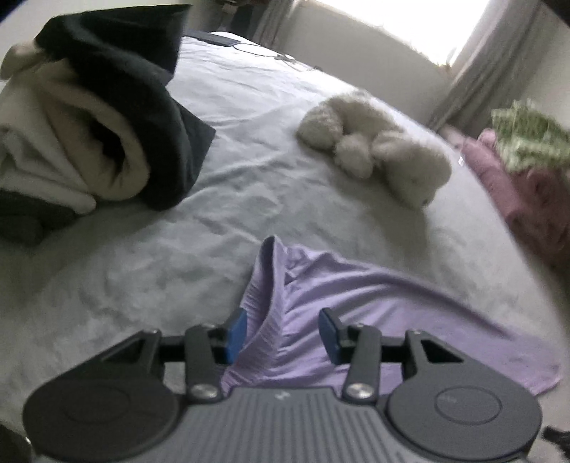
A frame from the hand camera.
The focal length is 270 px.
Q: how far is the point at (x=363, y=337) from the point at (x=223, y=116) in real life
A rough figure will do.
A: 41 centimeters.
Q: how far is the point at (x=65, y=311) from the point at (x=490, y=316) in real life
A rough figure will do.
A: 52 centimeters.
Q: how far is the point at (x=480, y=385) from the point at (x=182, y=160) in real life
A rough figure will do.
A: 24 centimeters.
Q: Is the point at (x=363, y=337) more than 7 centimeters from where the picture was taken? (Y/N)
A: Y.
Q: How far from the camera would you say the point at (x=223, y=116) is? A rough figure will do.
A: 39 centimeters.
